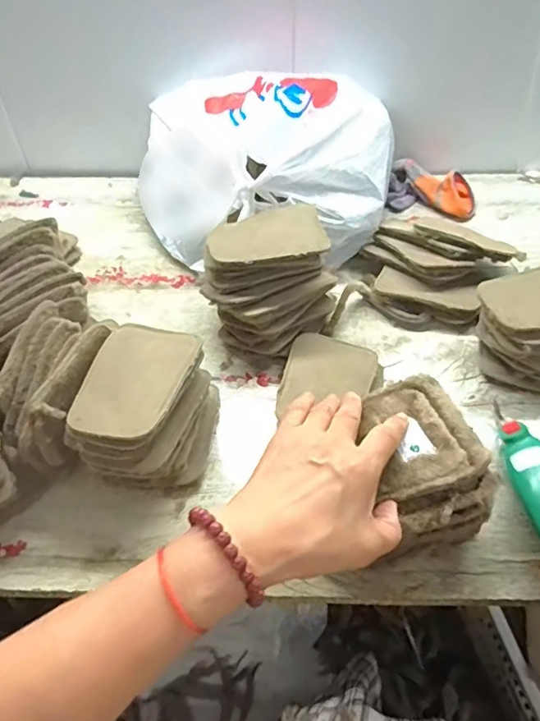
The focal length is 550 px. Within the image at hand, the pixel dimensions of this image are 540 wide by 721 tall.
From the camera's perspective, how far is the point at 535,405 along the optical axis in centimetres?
54.5

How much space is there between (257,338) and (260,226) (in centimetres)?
11.7

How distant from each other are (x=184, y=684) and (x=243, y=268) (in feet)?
2.225

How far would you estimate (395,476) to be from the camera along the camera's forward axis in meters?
0.376

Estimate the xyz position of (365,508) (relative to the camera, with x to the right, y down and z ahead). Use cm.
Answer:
(5.7, 8.9, 32.8)

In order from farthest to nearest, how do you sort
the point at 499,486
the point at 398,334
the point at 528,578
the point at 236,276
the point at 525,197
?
1. the point at 525,197
2. the point at 398,334
3. the point at 236,276
4. the point at 499,486
5. the point at 528,578

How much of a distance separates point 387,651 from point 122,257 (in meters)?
0.723

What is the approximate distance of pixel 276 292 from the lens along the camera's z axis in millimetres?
545

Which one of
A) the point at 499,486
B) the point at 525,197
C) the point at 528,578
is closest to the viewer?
the point at 528,578

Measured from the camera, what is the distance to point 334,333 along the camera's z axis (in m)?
0.610

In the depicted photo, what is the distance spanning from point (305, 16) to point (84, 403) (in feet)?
1.840

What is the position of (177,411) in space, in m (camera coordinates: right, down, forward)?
(-0.076, 0.042, 0.453)

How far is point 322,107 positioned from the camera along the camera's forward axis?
0.640 meters

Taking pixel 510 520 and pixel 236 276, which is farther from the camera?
pixel 236 276

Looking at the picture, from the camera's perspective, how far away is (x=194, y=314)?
25.00 inches

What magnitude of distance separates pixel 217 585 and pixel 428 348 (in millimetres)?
388

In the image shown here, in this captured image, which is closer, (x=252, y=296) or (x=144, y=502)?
(x=144, y=502)

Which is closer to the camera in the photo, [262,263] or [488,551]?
[488,551]

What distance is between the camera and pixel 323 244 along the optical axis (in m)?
0.534

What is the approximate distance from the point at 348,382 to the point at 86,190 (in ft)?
1.727

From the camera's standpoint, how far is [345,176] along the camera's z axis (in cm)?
62.7

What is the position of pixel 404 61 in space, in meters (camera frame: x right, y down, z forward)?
(0.183, -0.406, 0.745)

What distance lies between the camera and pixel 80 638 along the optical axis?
0.901ft
